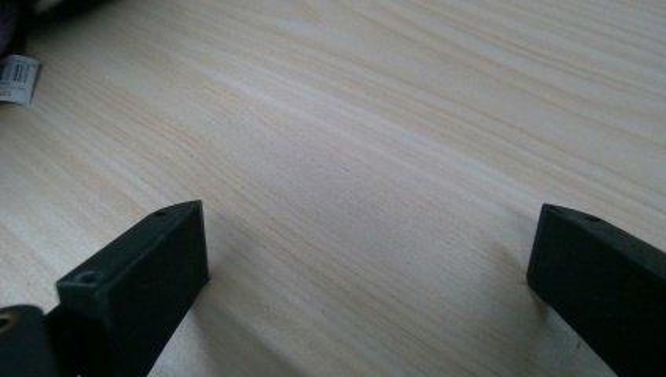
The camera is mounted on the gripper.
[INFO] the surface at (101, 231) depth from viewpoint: 10 cm
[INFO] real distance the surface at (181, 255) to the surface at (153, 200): 4 cm
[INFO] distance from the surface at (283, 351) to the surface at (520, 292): 7 cm
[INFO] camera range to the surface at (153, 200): 11 cm
